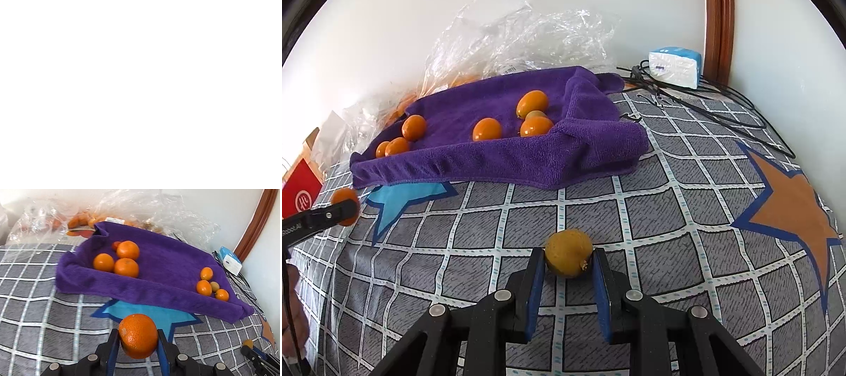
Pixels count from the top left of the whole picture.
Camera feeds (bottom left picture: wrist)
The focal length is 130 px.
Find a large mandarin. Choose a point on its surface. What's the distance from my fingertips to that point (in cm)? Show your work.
Where the fingertips would meet: at (136, 333), depth ≈ 13.1 cm
Large mandarin: at (137, 336), depth ≈ 9.6 cm
Forward = object depth − fingertip depth = 9.6 − 13.1 = -3.5 cm
Right of the fingertips ≈ 0.1 cm
Down from the fingertips ≈ -0.7 cm
Distance = √(forward² + right² + down²) = √((-3.5)² + 0.1² + (-0.7)²) = 3.6 cm
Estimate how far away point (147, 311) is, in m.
0.187
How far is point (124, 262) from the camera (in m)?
0.191
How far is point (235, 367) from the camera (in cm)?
15.8
